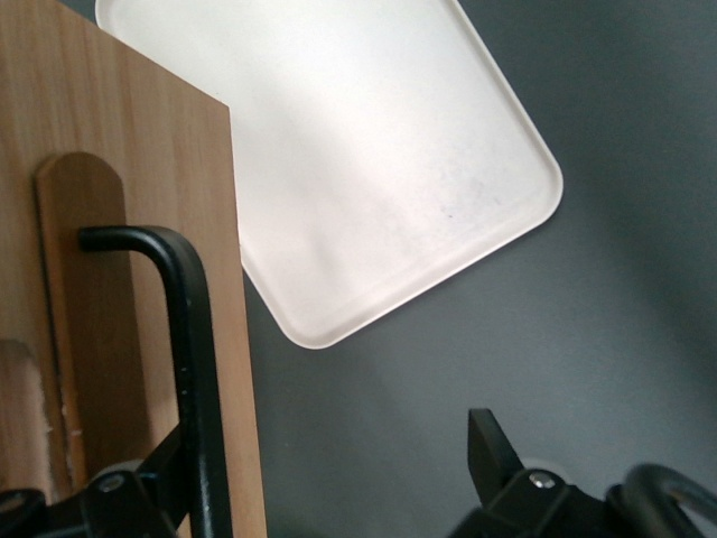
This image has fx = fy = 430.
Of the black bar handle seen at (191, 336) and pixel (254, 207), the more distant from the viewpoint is pixel (254, 207).
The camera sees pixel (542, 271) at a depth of 356 mm.
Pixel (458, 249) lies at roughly 365 mm from the camera.
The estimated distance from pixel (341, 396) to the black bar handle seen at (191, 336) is 304 mm.
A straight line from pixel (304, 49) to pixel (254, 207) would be 143 mm long.
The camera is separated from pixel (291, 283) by 393 mm.
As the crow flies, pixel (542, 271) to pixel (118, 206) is 315 mm.
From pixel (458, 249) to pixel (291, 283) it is 151 mm.
